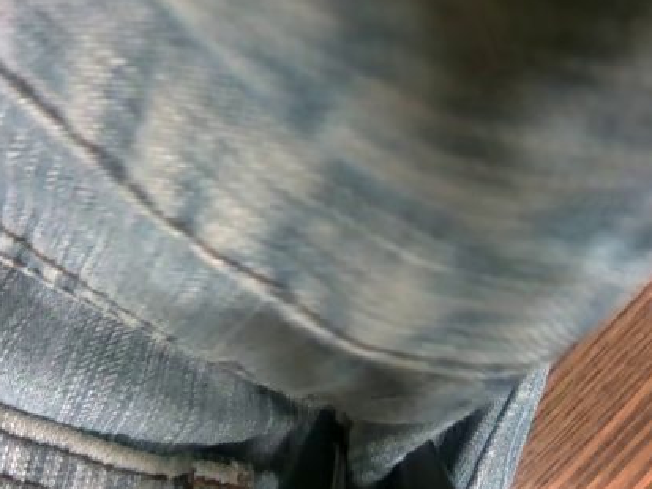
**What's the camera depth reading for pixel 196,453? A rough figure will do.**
approx. 11 centimetres

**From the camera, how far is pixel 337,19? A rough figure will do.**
approx. 10 centimetres

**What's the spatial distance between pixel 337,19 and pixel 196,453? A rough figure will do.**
approx. 9 centimetres

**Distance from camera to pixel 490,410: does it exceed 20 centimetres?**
nope

